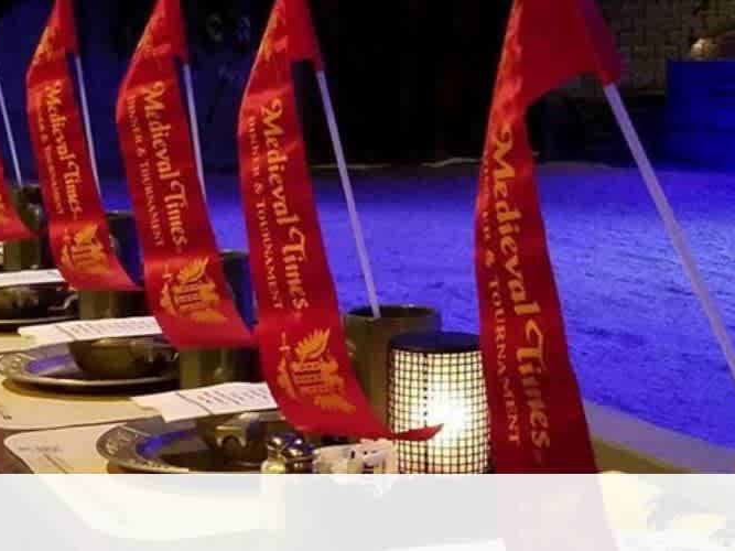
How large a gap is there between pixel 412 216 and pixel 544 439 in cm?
931

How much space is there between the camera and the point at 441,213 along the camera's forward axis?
1067cm

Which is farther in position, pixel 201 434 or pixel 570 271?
pixel 570 271

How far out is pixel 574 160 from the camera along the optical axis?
1492cm

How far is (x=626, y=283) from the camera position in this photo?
736cm

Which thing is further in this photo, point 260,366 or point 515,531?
point 260,366

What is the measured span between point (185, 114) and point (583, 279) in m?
5.45

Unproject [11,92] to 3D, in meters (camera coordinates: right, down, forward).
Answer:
(-3.15, -1.63, 14.25)

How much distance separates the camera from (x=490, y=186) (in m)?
1.23

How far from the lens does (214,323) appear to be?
1.97 meters

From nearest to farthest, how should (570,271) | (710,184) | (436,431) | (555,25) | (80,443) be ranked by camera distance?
(555,25) → (436,431) → (80,443) → (570,271) → (710,184)

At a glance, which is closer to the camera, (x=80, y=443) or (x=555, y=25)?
(x=555, y=25)

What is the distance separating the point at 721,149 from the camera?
1330cm

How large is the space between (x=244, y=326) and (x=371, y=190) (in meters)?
10.6

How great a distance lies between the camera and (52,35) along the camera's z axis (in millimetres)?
2552

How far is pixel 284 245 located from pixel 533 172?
48 cm

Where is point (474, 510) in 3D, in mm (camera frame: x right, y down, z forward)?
(94, 208, 1434)

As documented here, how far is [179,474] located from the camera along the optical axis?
157 cm

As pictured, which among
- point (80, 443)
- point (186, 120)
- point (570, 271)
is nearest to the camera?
point (80, 443)

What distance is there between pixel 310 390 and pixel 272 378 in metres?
0.07

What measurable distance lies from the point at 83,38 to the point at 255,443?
42.6 ft

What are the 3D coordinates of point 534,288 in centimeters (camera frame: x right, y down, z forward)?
(12, 1, 119)

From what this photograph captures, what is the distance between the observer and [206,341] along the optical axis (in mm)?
1934
